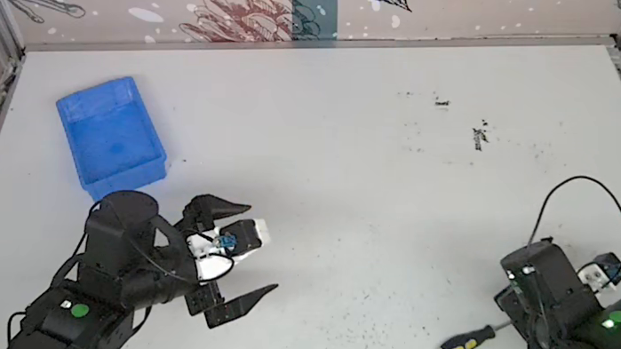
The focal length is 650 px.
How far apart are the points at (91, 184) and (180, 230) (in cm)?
30.1
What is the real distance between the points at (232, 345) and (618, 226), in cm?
50.9
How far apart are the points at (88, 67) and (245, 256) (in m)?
0.686
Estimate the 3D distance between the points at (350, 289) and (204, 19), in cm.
58.4
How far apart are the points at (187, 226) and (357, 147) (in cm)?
42.9
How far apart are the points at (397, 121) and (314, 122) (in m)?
0.143
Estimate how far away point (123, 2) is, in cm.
121.6
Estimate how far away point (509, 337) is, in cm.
88.6
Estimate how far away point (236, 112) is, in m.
1.131
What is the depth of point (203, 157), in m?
1.072
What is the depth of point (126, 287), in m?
0.624
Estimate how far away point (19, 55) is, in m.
1.261
